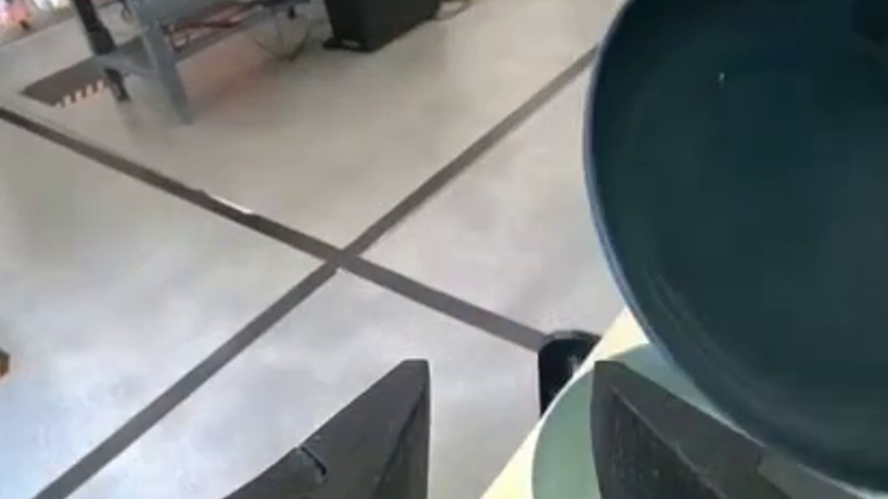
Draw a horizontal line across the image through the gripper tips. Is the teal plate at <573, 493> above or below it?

below

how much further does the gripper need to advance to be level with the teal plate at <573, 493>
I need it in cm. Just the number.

21.4

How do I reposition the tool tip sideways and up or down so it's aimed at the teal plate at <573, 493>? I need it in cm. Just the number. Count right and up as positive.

5.2, -18.3

